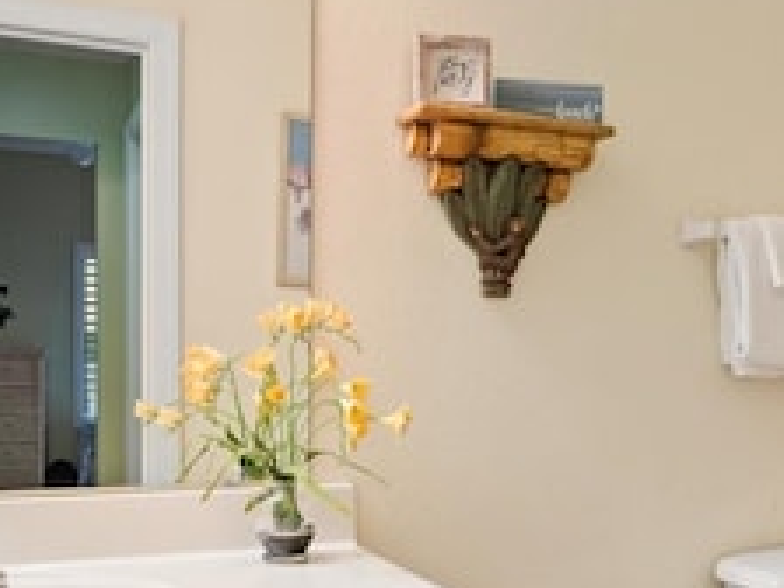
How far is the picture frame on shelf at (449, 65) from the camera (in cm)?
176.1
